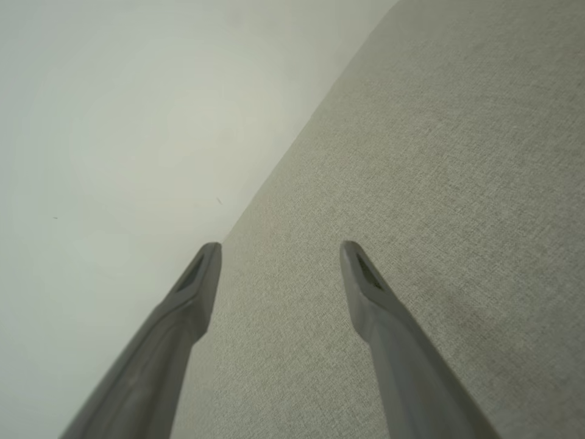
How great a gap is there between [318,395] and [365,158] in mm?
174

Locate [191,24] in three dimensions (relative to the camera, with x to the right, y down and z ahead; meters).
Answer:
(-0.151, -0.293, 0.441)

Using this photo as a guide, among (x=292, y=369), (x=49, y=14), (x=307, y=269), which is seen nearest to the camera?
(x=292, y=369)

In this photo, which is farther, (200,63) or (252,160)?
(252,160)

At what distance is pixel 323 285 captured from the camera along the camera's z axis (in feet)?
0.699

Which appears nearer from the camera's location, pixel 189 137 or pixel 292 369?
pixel 292 369

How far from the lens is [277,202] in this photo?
33.7 centimetres

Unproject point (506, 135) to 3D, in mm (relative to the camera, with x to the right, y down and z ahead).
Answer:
(116, -46, 160)

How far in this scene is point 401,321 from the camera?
73 mm

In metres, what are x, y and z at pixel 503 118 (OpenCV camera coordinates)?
(0.119, -0.057, 0.166)

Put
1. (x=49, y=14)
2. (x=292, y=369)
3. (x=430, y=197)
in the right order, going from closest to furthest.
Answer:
(x=430, y=197) < (x=292, y=369) < (x=49, y=14)

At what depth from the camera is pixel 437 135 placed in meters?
0.198

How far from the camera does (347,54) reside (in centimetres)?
51.4

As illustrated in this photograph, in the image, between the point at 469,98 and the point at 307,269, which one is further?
the point at 307,269

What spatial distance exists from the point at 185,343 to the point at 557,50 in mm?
229

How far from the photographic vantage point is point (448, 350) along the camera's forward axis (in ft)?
0.453

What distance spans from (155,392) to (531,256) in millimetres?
151

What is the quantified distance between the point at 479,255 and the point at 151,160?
0.518 meters

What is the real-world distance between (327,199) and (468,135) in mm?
115

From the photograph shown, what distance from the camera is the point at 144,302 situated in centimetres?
64.4

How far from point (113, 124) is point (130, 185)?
0.350ft

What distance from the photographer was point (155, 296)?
2.101 ft

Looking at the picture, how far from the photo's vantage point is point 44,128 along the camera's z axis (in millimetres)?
456
